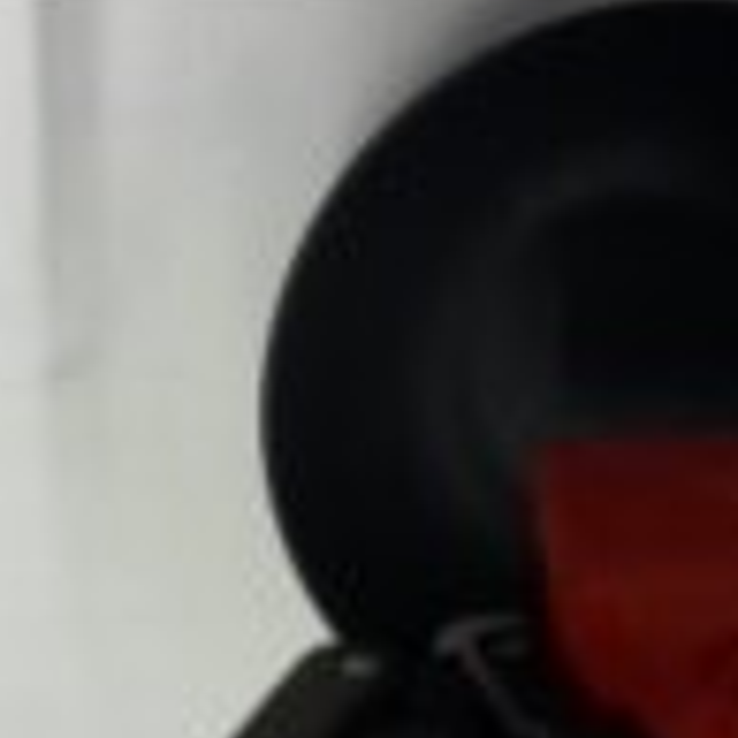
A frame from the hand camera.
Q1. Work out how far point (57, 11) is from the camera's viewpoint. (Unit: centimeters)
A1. 25.1cm

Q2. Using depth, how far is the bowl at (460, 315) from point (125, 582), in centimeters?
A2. 13.0cm

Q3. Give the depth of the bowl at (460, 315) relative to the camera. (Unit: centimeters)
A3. 24.2cm

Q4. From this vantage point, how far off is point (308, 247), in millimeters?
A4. 189mm

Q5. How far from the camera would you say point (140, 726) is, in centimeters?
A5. 29.7cm

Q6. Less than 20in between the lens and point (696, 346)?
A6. yes

